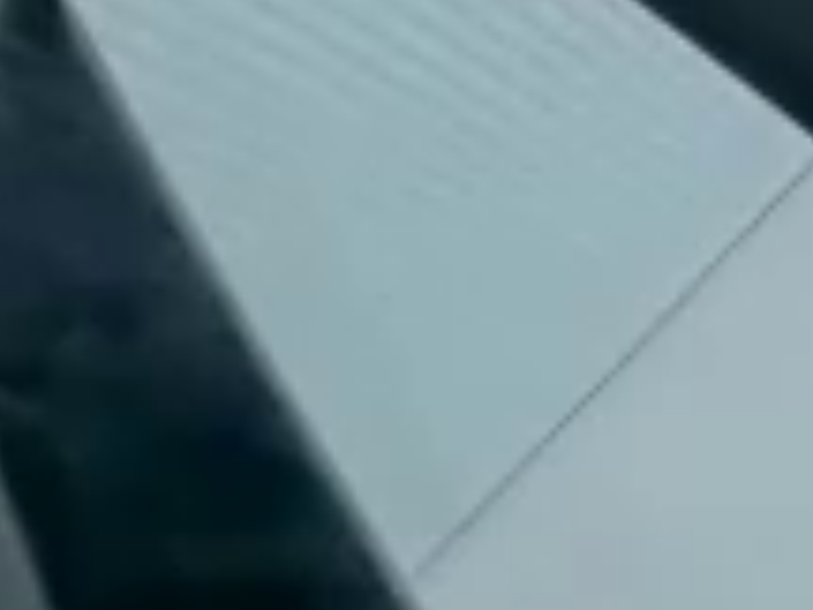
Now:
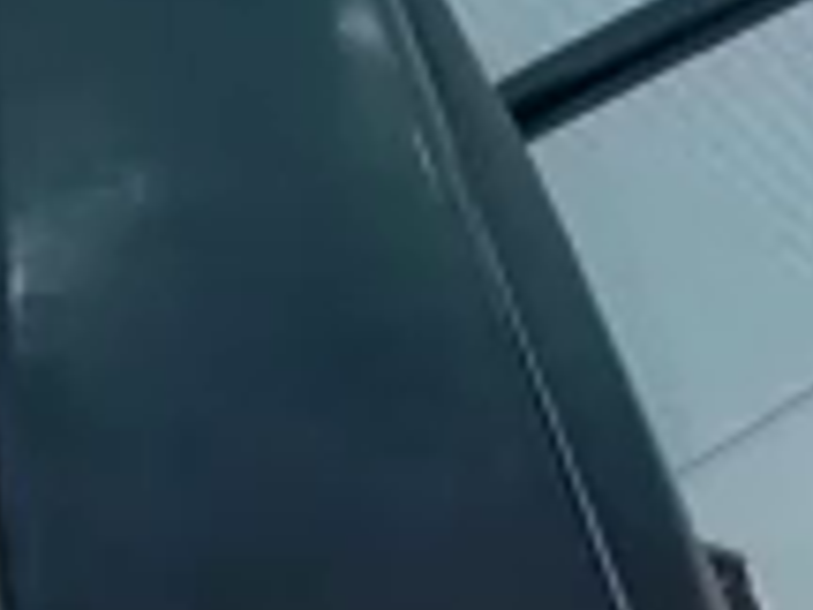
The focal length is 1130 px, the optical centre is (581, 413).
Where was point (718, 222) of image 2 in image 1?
[344, 289]
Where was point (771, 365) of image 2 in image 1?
[483, 431]
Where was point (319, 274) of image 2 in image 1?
moved
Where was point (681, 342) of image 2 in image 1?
[363, 431]
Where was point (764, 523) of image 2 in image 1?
[541, 601]
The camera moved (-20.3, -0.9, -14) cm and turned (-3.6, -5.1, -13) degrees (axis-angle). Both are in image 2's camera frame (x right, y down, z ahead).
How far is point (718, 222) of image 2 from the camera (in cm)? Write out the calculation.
Same point in image 1: (344, 289)
Lens distortion: small
Without the rotation = (344, 289) rotated by (3.6, 5.1, 13) degrees = (486, 180)
Parallax in x = 486 − 718 = -232 px
Pixels from centre = 486 − 581 = -95 px
Depth = (focal length × move right − pixels from centre × move ahead) / parallax = (1130 × (-20.3) − (-95) × (-14)) / (-232) = (-22939 − 1330) / (-232) = -24269 / (-232) = 104.6 cm
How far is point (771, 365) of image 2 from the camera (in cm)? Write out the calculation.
Same point in image 1: (483, 431)
Lens distortion: small
Without the rotation = (483, 431) rotated by (3.6, 5.1, 13) degrees = (589, 349)
Parallax in x = 589 − 771 = -182 px
Pixels from centre = 589 − 581 = 8 px
Depth = (focal length × move right − pixels from centre × move ahead) / parallax = (1130 × (-20.3) − 8 × (-14)) / (-182) = (-22939 − (-112)) / (-182) = -22827 / (-182) = 125.4 cm
